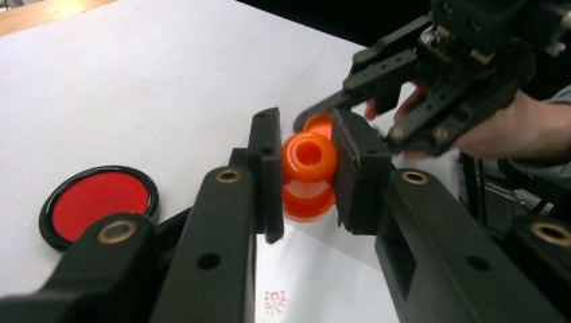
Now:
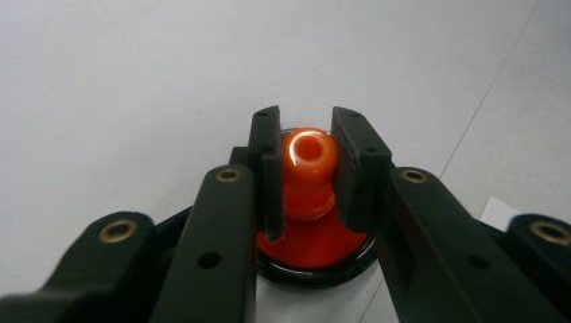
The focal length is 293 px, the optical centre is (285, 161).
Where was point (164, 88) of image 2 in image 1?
[12, 147]
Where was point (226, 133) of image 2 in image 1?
[58, 175]
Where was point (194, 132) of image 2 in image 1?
[32, 176]
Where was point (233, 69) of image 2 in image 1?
[72, 132]
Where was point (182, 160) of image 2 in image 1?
[19, 195]
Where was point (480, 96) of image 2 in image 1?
[242, 139]
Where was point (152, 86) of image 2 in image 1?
[1, 147]
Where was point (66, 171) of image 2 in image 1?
out of view
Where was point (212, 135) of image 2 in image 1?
[46, 177]
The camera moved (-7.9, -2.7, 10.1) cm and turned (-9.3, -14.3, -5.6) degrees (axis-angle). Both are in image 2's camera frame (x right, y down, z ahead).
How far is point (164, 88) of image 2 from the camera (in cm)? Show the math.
In image 1: (12, 147)
Lens distortion: small
With the camera's turn undone = (12, 147) rotated by (9.3, 14.3, 5.6) degrees = (124, 85)
Disparity in x = 124 - 164 = -40 px
Pixels from centre = 124 - 285 = -161 px
Depth = (focal length * move right - pixels from centre * move ahead) / disparity = (293 * (-7.9) - (-161) * 10.1) / (-40) = (-2314.7 - (-1626.1)) / (-40) = -688.6 / (-40) = 17.2 cm
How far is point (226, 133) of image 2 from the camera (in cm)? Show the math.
In image 1: (58, 175)
Lens distortion: small
With the camera's turn undone = (58, 175) rotated by (9.3, 14.3, 5.6) degrees = (158, 112)
Disparity in x = 158 - 226 = -68 px
Pixels from centre = 158 - 285 = -127 px
Depth = (focal length * move right - pixels from centre * move ahead) / disparity = (293 * (-7.9) - (-127) * 10.1) / (-68) = (-2314.7 - (-1282.7)) / (-68) = -1032 / (-68) = 15.2 cm
